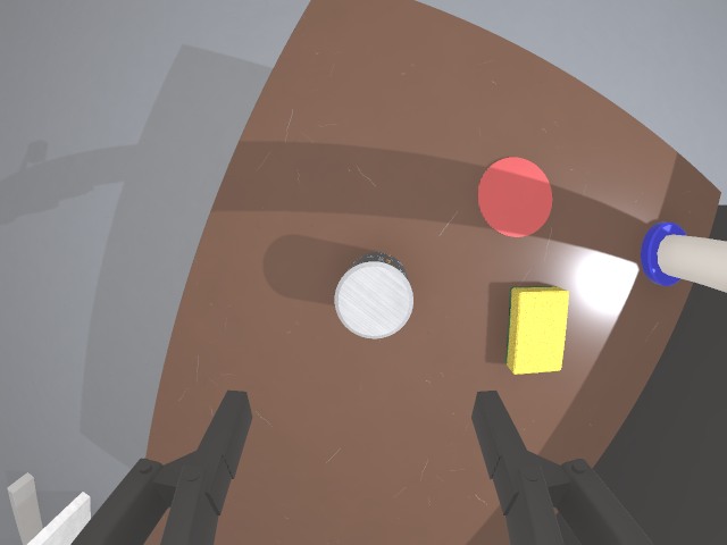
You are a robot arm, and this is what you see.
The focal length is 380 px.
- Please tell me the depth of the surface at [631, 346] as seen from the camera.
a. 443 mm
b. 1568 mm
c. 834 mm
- a. 443 mm
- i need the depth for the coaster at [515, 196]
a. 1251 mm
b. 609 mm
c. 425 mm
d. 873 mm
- c. 425 mm
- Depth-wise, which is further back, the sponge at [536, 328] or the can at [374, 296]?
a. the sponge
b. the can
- a. the sponge
